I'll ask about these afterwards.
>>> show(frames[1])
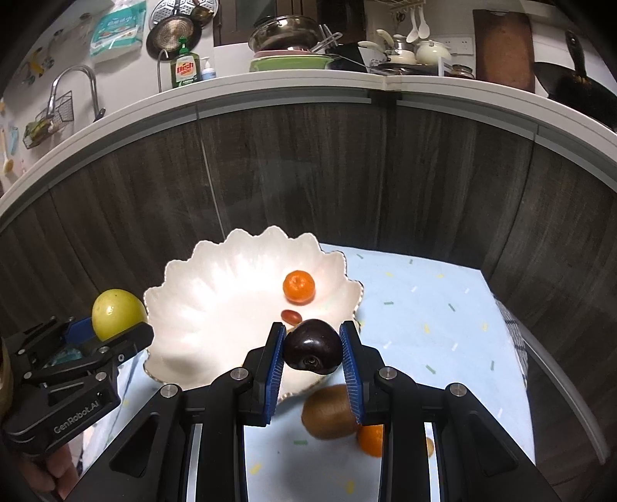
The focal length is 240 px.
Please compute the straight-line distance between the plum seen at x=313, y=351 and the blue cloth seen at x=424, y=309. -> Roughly 0.279 meters in a straight line.
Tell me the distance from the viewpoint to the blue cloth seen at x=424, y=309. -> Looks like 0.323 meters.
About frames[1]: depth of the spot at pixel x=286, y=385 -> Maybe 0.235 meters.
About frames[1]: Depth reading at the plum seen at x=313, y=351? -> Around 0.101 meters.
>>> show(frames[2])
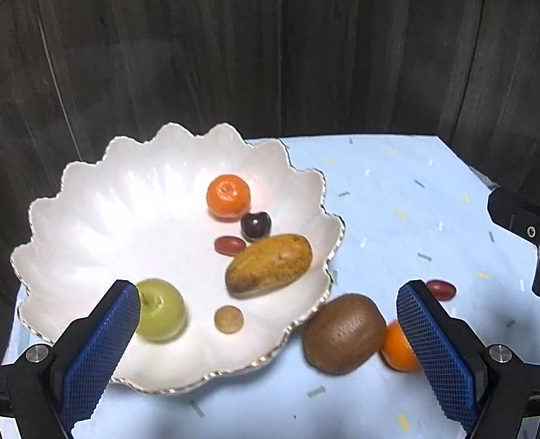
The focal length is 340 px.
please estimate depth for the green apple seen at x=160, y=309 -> Its depth is about 0.236 meters.
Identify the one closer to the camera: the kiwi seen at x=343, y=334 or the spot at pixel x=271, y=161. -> The kiwi seen at x=343, y=334 is nearer.
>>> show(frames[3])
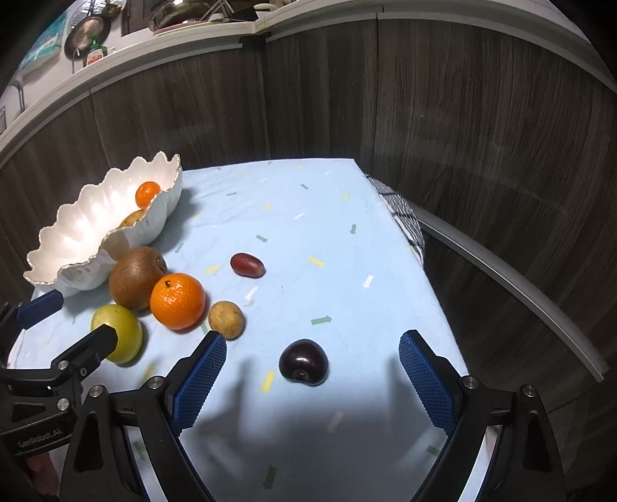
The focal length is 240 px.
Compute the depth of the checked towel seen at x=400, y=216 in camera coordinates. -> The camera is 0.263 meters from the checked towel seen at x=400, y=216.
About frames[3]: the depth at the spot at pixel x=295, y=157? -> Looks like 0.574 meters.
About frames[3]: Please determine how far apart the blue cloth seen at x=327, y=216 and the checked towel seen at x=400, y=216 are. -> approx 0.088 meters
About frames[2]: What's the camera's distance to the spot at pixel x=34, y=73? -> The depth is 0.345 meters.
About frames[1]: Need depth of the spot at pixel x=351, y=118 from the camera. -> Maybe 0.481 meters.
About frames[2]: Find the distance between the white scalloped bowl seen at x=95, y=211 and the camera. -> That's 0.328 meters.
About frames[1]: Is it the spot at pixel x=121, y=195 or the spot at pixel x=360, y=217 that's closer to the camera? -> It looks like the spot at pixel x=121, y=195 is nearer.
